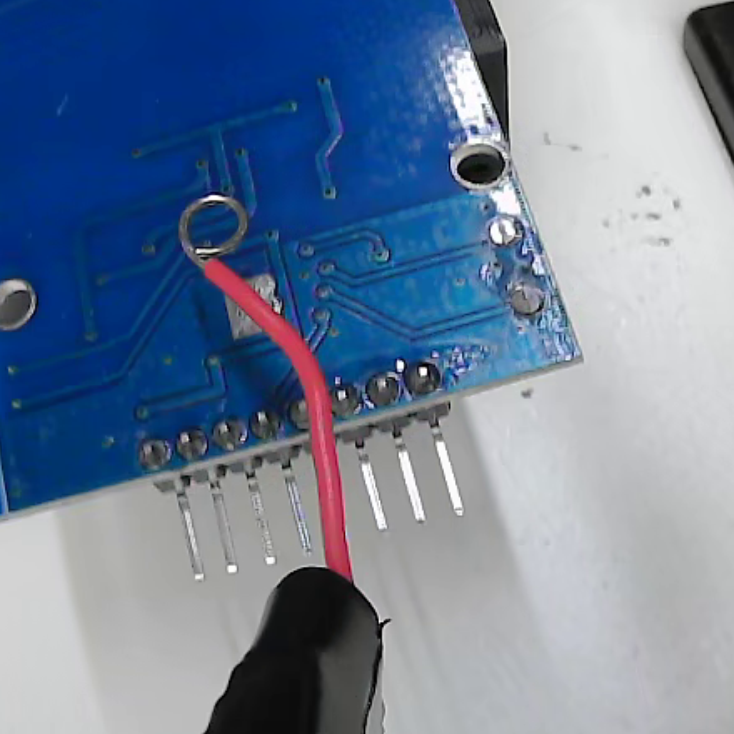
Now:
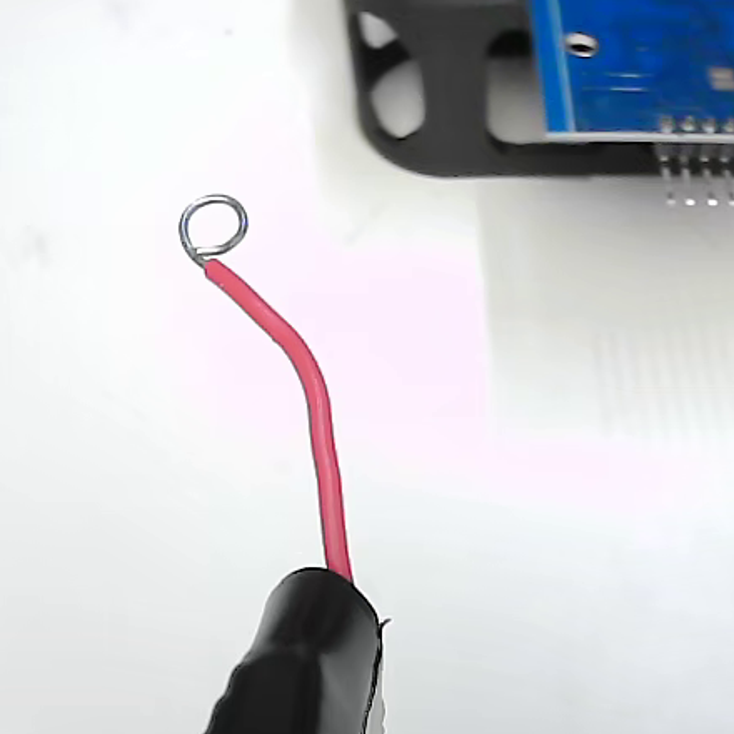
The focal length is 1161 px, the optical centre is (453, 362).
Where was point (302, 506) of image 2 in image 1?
out of view
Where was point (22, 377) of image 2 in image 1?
out of view
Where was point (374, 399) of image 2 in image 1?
out of view
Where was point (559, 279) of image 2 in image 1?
[163, 557]
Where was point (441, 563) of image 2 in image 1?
out of view
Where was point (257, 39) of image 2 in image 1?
out of view
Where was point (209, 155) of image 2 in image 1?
out of view
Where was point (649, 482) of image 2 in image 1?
out of view
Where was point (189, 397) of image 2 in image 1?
out of view
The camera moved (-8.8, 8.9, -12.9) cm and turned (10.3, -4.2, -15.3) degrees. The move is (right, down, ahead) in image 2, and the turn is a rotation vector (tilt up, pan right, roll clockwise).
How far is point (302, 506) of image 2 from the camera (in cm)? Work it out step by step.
In image 1: out of view, so can't triangulate
Estimated depth ≈ 31.1 cm
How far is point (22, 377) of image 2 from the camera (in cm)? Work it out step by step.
In image 1: out of view, so can't triangulate
Estimated depth ≈ 33.6 cm
